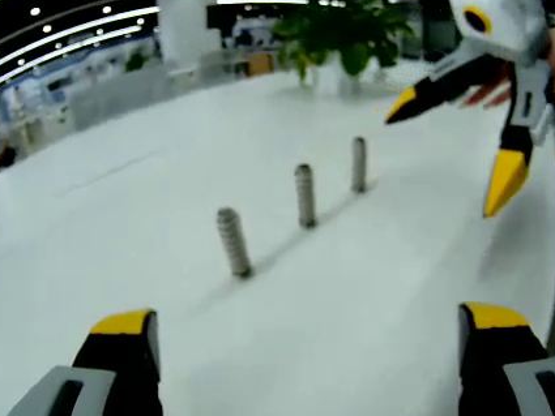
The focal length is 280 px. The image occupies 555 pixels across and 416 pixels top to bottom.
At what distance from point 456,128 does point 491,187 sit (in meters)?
0.35

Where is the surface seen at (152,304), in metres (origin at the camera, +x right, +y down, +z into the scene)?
(-0.096, 0.075, 0.188)

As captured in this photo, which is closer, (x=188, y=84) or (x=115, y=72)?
(x=188, y=84)

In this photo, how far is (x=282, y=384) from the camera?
5.21 inches

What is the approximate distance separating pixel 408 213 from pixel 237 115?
0.48 meters

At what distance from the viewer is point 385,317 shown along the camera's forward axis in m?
0.16

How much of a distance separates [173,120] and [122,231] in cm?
47.6

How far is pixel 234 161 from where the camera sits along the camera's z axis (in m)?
0.39

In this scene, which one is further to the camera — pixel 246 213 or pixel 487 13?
pixel 246 213

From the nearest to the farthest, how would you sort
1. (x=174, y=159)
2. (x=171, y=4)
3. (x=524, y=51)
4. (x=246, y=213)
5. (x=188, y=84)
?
(x=524, y=51) → (x=246, y=213) → (x=174, y=159) → (x=188, y=84) → (x=171, y=4)

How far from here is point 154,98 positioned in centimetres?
94.6

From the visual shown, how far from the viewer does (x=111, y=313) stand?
18.0 centimetres

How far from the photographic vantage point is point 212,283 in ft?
0.67

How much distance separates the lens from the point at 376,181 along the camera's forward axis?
0.29 metres

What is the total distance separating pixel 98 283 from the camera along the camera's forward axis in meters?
0.21

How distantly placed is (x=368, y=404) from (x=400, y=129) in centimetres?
42.7

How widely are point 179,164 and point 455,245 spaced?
376 millimetres

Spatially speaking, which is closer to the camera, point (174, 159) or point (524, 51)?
point (524, 51)

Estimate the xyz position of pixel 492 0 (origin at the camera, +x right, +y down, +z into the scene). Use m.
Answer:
(0.148, -0.143, 0.106)

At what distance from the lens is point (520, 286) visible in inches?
5.59

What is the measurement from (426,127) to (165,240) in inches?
17.70

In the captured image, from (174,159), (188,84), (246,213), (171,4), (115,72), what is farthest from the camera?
(115,72)

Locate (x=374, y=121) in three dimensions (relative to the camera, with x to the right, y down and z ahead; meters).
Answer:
(0.177, -0.158, 0.471)
